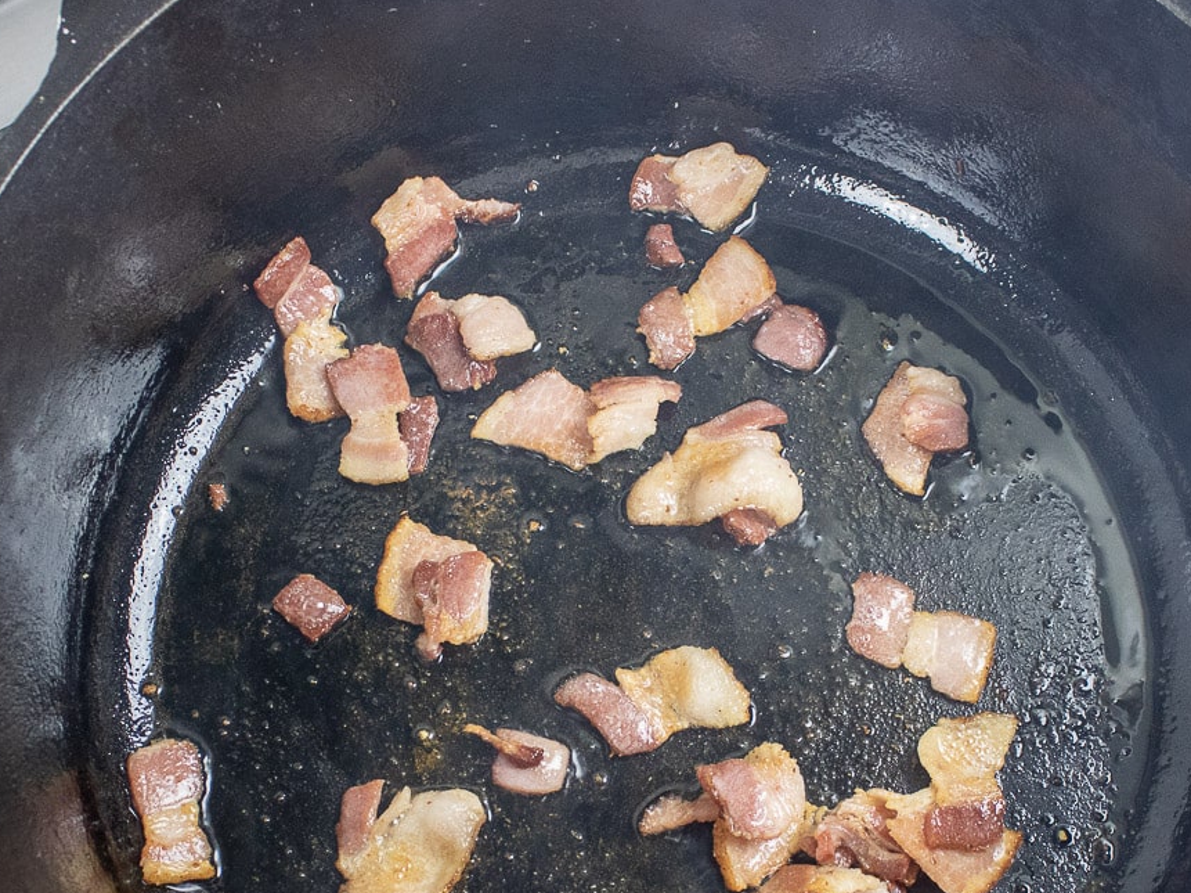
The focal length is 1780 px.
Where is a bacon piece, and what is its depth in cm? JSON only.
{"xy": [576, 416], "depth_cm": 42.0}
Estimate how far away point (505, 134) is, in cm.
44.2
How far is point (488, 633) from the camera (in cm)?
41.0
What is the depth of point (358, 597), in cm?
41.2
